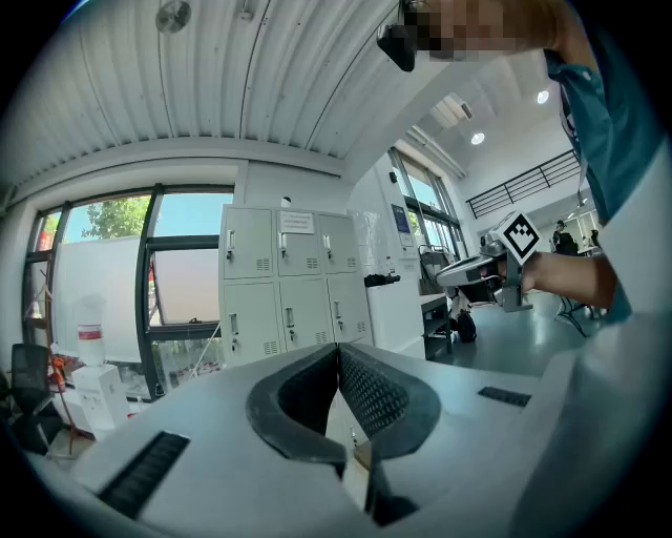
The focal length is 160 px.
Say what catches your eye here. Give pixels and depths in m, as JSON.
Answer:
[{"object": "lockers", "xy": [286, 282], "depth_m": 0.905}]

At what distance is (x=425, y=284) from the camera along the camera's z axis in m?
2.171

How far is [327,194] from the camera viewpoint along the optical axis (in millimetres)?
1837

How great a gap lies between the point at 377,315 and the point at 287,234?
2.778ft

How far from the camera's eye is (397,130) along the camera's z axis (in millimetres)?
1252

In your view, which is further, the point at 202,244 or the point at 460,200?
the point at 460,200

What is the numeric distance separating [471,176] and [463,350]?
7.108m

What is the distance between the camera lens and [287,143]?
1.551 meters

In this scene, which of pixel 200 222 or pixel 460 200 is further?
pixel 460 200

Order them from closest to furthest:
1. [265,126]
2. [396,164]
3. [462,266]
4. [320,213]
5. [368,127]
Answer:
1. [462,266]
2. [320,213]
3. [265,126]
4. [368,127]
5. [396,164]

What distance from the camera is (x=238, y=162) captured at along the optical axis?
4.471 feet

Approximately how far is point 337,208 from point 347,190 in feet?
1.238

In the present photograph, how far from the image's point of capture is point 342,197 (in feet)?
6.393

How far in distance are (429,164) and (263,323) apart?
6.651 metres

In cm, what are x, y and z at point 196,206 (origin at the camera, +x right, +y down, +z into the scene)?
(-158.5, -69.0, 139.2)

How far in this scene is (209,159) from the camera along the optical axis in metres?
1.201

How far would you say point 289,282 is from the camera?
91.4 centimetres

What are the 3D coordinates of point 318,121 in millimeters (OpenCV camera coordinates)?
(-191, -1586, 1357)
